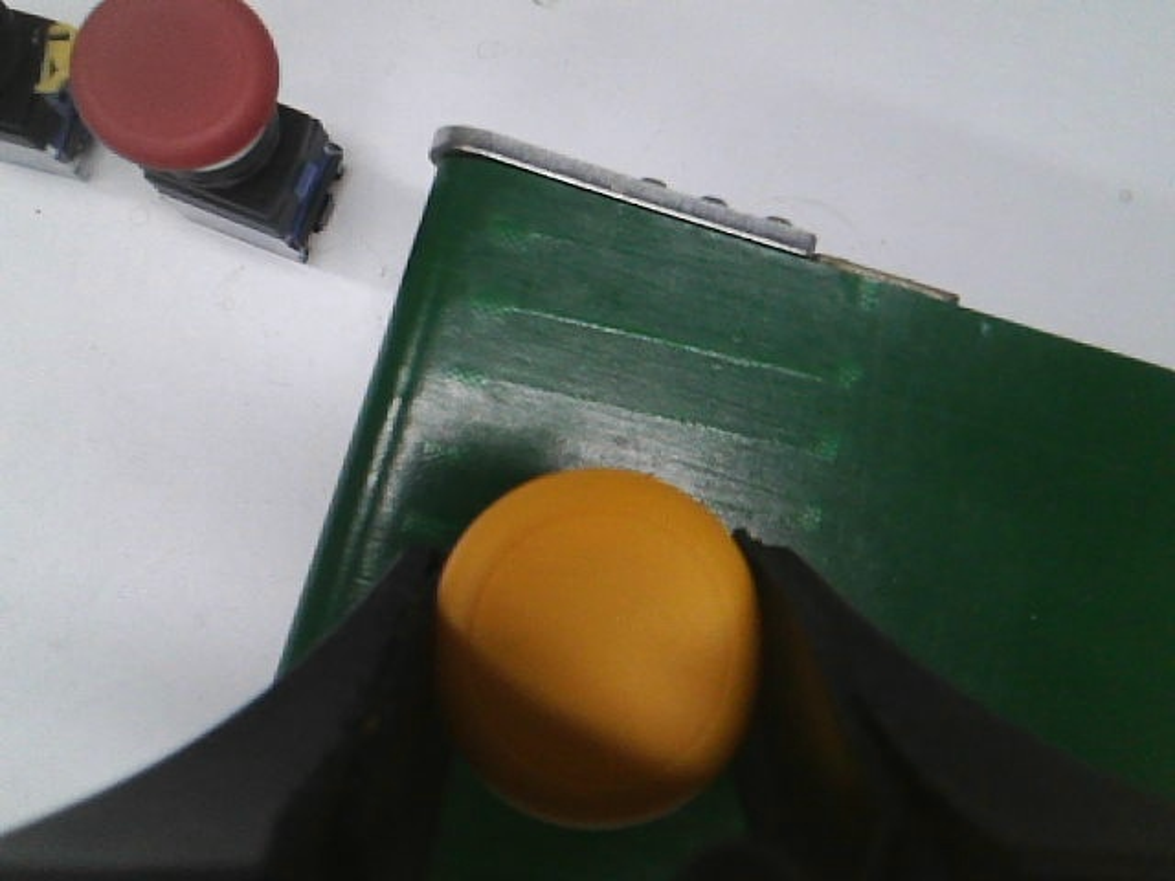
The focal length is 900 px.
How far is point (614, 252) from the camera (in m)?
0.183
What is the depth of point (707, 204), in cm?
18.3
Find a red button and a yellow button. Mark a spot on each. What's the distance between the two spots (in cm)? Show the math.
Red button: pixel (173, 87), depth ~ 17.1 cm
Yellow button: pixel (597, 637), depth ~ 10.4 cm
Offset across the image ~ 11.7 cm
Depth offset = 17.1 - 10.4 = 6.7 cm
Straight-line distance = sqrt(offset across the image**2 + depth offset**2) = sqrt(11.7**2 + 6.7**2) = 13.5 cm
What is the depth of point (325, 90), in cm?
25.0
